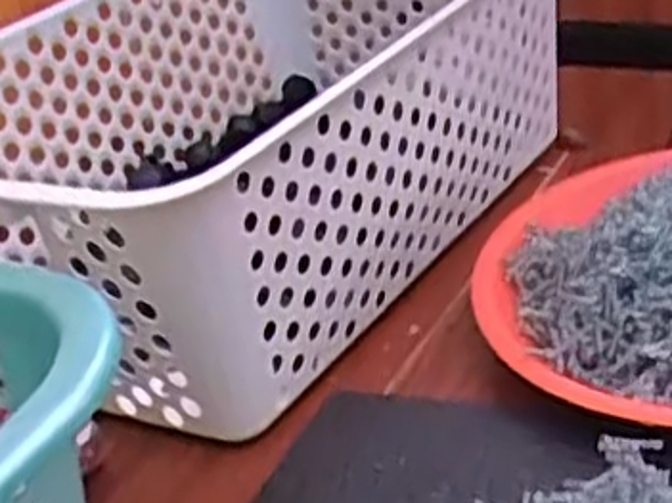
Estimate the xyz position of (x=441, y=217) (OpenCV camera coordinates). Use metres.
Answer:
(0.045, -0.015, 0.499)

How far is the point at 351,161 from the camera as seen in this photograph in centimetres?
43.0

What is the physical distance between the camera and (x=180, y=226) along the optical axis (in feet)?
1.245

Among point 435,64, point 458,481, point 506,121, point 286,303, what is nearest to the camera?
point 458,481

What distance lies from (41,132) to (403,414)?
0.777 feet

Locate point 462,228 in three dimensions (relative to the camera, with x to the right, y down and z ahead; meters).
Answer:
(0.057, -0.010, 0.521)

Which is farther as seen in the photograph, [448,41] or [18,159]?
[18,159]

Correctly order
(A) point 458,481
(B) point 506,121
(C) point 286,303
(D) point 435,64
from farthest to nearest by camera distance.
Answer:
1. (B) point 506,121
2. (D) point 435,64
3. (C) point 286,303
4. (A) point 458,481

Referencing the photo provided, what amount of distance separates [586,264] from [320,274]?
0.320 ft

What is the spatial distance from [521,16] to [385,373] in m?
0.184

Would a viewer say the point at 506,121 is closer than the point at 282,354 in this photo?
No

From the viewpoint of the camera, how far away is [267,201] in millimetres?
396

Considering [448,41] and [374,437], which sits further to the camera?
[448,41]

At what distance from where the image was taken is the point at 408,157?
0.461 metres

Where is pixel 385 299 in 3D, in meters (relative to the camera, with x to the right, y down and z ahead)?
(0.021, 0.020, 0.480)

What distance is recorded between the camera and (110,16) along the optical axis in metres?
0.580

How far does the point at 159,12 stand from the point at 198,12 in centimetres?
2.5

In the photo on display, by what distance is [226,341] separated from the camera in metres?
0.412

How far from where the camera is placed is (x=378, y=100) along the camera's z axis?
0.439 meters

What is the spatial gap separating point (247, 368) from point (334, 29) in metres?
0.282

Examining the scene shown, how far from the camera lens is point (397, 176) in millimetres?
456

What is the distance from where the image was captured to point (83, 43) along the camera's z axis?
0.570m

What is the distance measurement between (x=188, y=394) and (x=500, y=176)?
193 mm
